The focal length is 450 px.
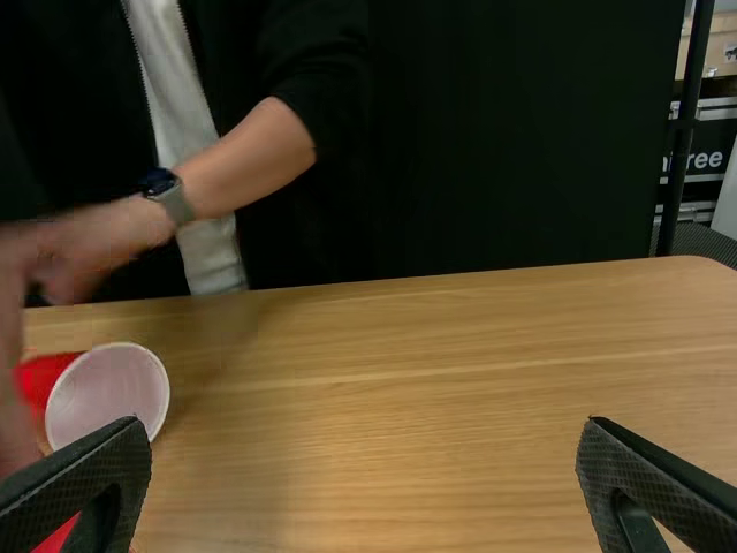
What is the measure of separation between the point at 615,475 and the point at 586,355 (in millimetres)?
391

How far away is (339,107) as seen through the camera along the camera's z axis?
0.509m

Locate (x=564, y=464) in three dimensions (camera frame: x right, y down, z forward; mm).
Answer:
(144, 132, 313)

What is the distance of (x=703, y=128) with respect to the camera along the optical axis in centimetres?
182.0

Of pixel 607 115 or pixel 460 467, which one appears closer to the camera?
pixel 460 467

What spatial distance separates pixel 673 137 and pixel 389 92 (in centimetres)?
67.6

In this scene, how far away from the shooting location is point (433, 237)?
90.7 cm

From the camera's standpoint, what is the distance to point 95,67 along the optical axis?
551 mm

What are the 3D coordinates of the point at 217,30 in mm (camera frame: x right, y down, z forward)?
(-171, -295, 526)

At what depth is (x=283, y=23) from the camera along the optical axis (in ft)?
1.650

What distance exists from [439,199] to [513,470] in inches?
24.96

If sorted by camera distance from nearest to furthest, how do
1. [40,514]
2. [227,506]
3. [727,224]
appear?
[40,514]
[227,506]
[727,224]

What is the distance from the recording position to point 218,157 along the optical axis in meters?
0.459

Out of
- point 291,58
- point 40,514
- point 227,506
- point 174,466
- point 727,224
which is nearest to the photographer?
point 40,514

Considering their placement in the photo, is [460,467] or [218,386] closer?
[460,467]

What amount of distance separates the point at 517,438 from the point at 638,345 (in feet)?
0.623

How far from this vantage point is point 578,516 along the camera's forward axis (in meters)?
0.276

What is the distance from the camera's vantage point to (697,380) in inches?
14.97

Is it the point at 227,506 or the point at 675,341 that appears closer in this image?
the point at 227,506

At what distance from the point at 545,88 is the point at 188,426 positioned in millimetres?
813

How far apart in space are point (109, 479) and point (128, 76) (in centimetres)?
61.3

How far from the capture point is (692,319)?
47.0 centimetres

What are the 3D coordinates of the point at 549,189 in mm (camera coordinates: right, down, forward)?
(378, -178, 892)
